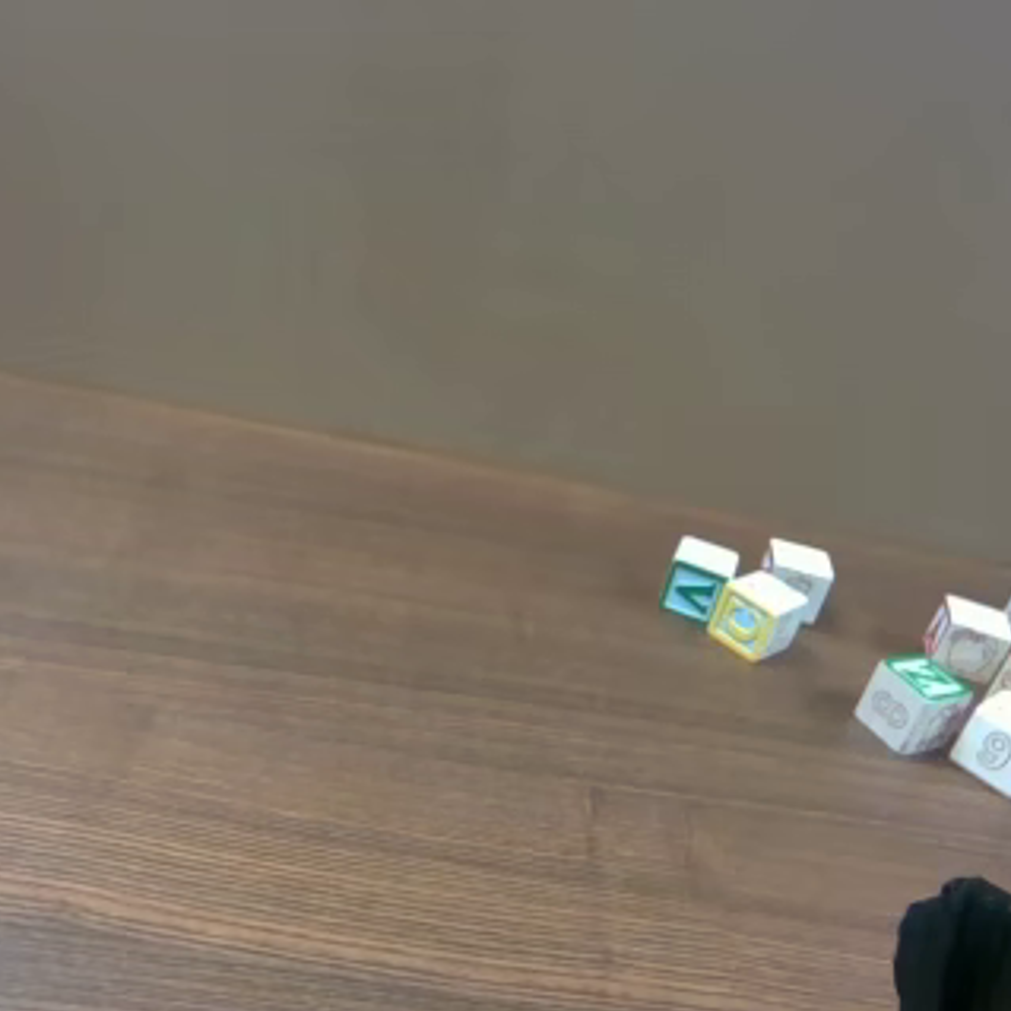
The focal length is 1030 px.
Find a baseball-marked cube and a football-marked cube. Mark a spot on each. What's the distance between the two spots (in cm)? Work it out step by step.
Baseball-marked cube: at (759, 606), depth ≈ 48.3 cm
Football-marked cube: at (914, 708), depth ≈ 43.9 cm
Gap in the image plane ≈ 6.8 cm
Depth gap = 48.3 − 43.9 = 4.4 cm
Total distance = √(gap in the image plane² + depth gap²) = √(6.8² + 4.4²) = 8.1 cm
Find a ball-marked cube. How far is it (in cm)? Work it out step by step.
Location: (701, 565)
Edges: (685, 617), (712, 543)
Span in pixels = √((712 − 685)² + (617 − 543)²) = 79 px
Actual span ≈ 4.0 cm
Distance from the camera = focal length × actual span ÷ span in pixels = 1030 × 4.0 ÷ 79 = 52.2 cm
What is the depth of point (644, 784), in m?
0.396
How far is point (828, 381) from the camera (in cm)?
60.2
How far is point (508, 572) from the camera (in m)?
0.521
